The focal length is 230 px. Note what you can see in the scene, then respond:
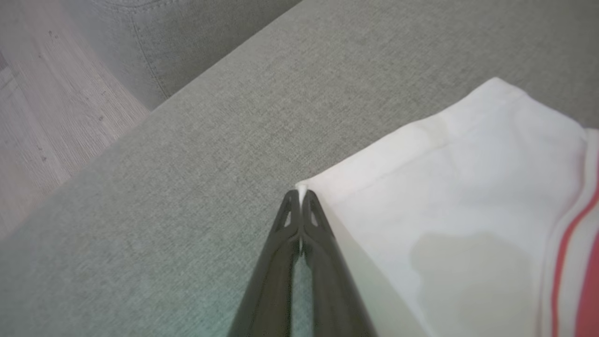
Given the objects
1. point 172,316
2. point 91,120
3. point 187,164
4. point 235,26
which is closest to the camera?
point 172,316

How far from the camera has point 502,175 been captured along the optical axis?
0.11 metres

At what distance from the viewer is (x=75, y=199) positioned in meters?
0.12

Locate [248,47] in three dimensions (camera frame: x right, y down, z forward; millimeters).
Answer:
(-33, -85, 146)

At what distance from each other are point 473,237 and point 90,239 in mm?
188

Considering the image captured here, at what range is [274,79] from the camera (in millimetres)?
134

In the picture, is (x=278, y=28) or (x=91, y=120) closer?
(x=278, y=28)

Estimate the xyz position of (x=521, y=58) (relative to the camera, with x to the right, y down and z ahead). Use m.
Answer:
(0.130, -0.070, 0.126)

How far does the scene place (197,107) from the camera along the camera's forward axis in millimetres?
134

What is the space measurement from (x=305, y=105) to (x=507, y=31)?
0.13 metres

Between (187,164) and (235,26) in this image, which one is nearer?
(187,164)

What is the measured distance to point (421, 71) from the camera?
127mm

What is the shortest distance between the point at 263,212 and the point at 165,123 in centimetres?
8.3

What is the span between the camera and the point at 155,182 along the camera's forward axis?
0.396 feet

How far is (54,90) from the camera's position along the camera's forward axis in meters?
0.55

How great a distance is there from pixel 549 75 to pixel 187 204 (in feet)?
0.70

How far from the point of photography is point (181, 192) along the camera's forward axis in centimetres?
11.7

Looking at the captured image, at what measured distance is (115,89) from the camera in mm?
551

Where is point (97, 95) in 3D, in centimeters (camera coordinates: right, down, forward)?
(-50.3, -20.5, 54.7)

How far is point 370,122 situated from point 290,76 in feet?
0.18

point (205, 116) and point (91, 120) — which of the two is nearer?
point (205, 116)

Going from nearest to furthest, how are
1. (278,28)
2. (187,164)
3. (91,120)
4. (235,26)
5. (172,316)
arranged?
1. (172,316)
2. (187,164)
3. (278,28)
4. (235,26)
5. (91,120)

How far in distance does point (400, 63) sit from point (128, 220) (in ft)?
0.56
